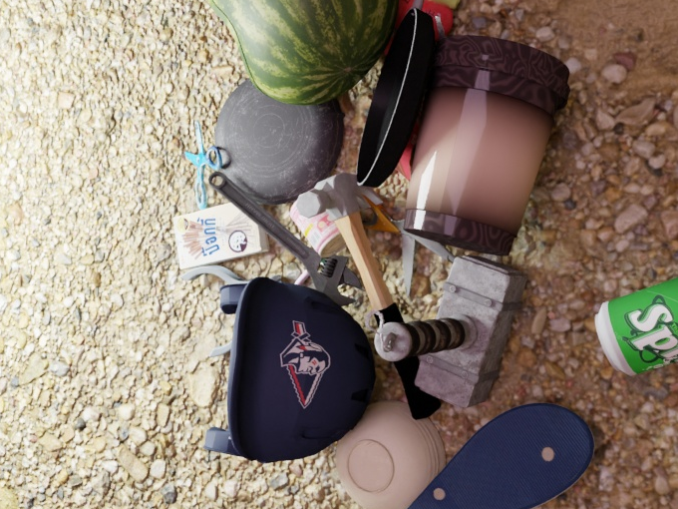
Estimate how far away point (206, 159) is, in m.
1.353
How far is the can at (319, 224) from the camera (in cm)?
123.8
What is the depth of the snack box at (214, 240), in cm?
136.1
